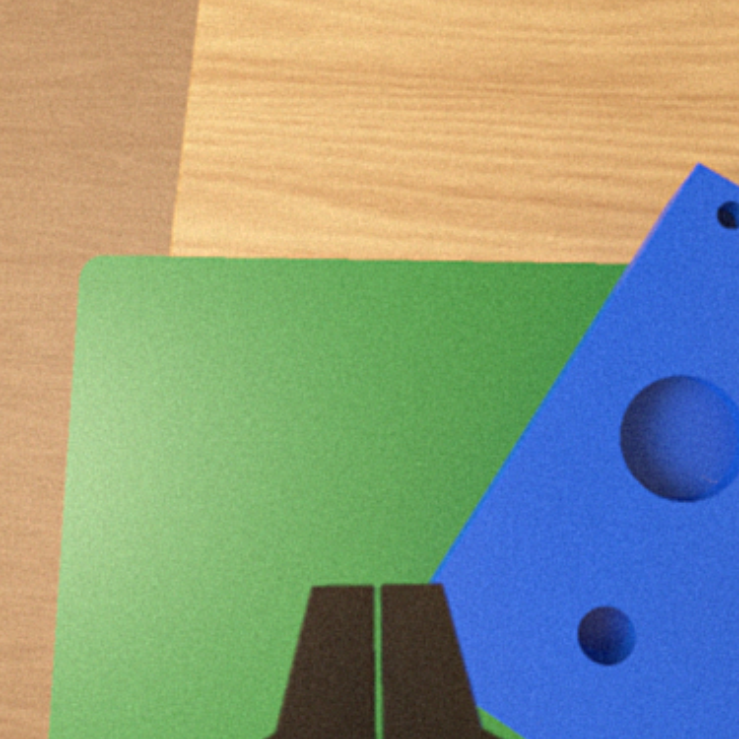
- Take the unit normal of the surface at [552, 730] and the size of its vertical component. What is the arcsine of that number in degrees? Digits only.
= 90
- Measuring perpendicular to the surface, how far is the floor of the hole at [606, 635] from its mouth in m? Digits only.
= 0.02
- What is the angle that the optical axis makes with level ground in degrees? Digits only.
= 82
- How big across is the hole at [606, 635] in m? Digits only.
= 0.02
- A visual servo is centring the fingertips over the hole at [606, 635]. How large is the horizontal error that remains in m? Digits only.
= 0.06
